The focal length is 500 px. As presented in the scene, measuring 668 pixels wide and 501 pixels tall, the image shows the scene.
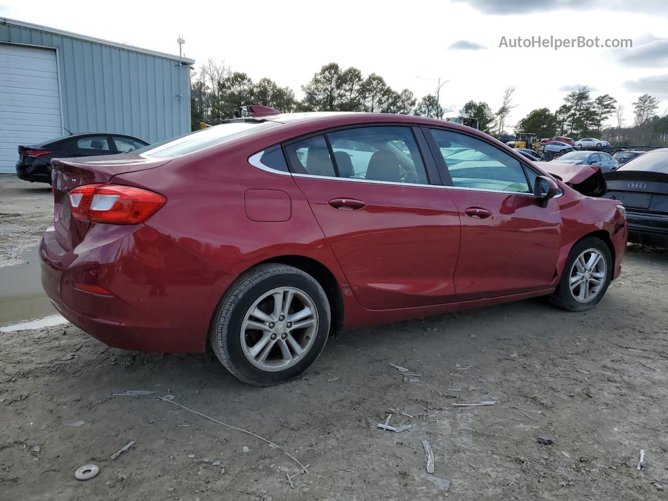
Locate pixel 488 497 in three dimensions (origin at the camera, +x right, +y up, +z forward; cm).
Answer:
(64, -102, 205)

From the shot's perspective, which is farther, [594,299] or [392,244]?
[594,299]

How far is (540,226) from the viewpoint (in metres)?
3.91

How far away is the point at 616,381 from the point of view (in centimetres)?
312

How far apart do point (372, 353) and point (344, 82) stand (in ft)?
172

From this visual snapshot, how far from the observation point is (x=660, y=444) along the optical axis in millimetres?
2461

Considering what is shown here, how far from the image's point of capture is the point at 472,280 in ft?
11.8

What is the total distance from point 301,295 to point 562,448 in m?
1.53

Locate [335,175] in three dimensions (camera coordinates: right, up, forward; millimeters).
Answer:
(11, 453, 3021)

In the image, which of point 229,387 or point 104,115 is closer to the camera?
point 229,387

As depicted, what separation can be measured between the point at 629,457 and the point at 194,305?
2.23m

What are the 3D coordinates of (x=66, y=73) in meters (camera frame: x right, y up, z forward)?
(-8.89, 5.87, 16.55)

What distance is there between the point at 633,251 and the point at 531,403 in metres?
5.75

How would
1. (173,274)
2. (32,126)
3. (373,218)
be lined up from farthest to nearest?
(32,126)
(373,218)
(173,274)

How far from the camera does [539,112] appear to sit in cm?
7038

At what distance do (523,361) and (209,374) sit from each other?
207cm

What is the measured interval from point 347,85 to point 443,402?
5308 centimetres

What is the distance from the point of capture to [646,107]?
70.4m

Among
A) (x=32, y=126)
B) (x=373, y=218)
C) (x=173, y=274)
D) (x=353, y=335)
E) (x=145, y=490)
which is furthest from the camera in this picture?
(x=32, y=126)

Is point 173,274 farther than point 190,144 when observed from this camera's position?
No

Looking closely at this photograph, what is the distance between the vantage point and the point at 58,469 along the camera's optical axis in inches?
84.3

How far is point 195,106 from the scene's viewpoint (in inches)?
1753

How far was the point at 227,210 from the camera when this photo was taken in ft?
8.48
